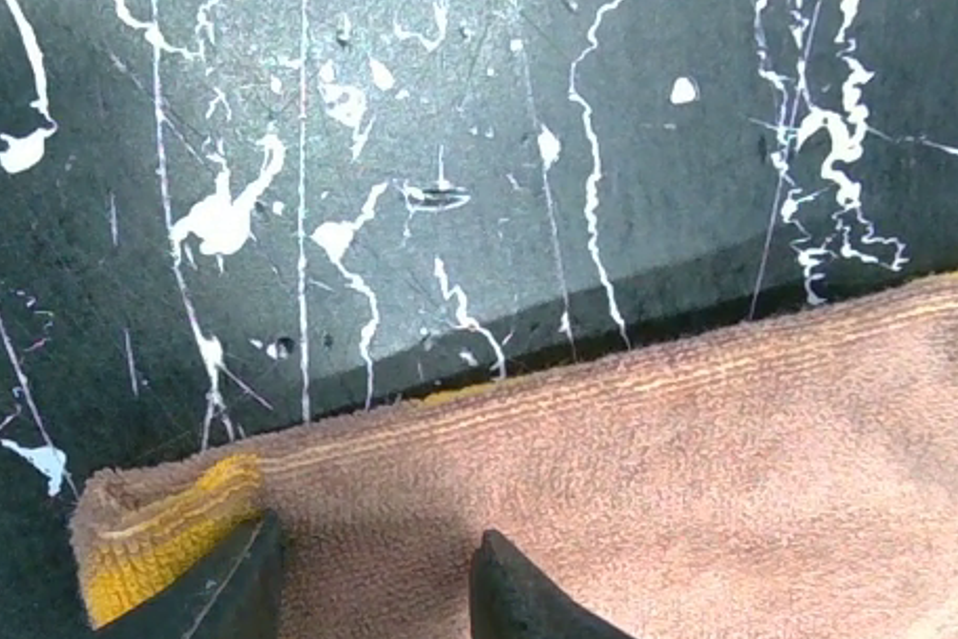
**How far is the towel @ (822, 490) beyond where the jaws currently end, along the gripper axis (centimetres)?**
1.6 centimeters.

**What's the lateral misalignment of the towel relative to the jaws (centimetres)?**
Right by 8.1 centimeters.

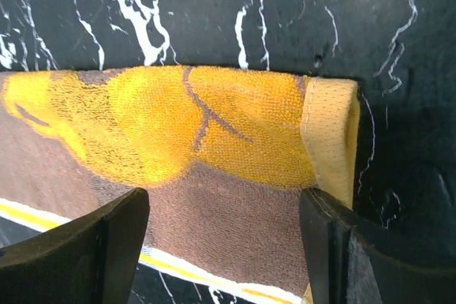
**How far is the towel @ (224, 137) beyond where the jaws currently end, along the gripper axis (centimetres)?**
2.4 centimeters.

